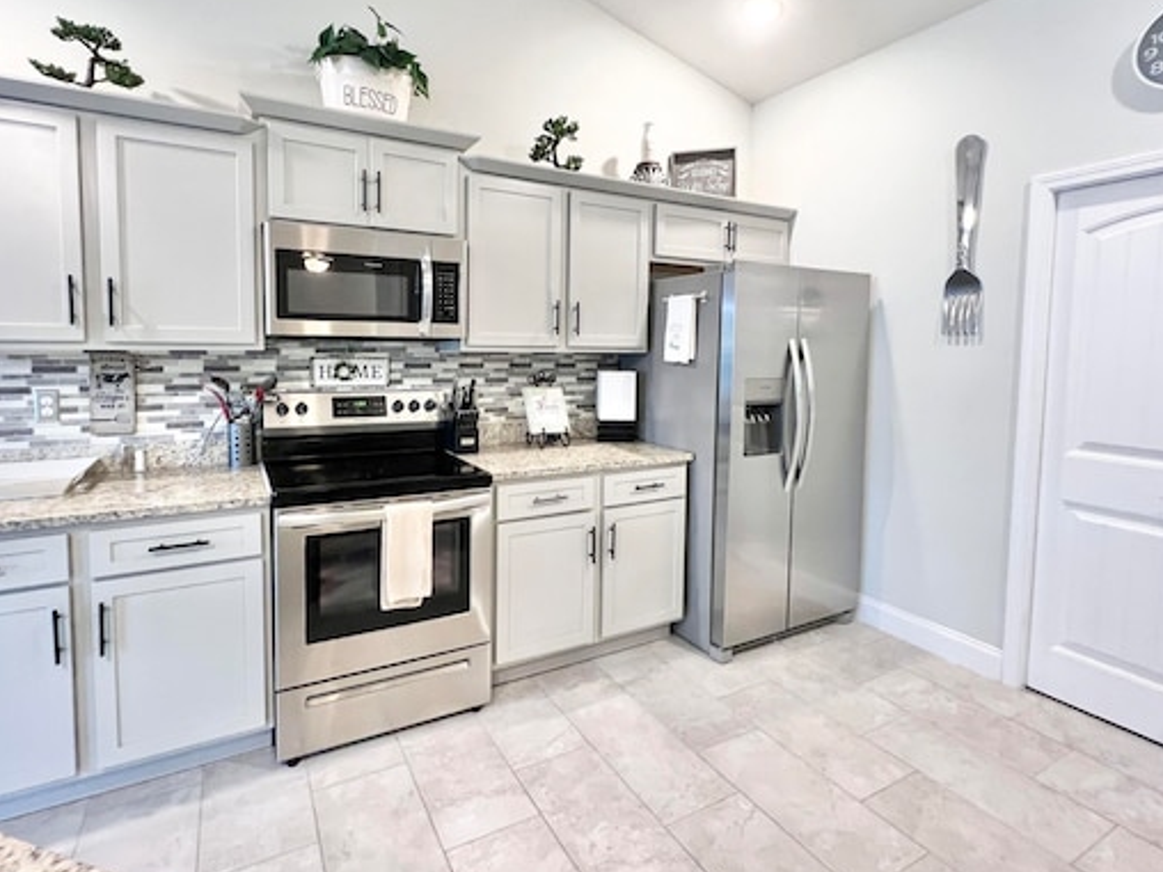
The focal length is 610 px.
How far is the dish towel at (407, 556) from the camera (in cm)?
214.5
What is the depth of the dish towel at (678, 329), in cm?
285.5
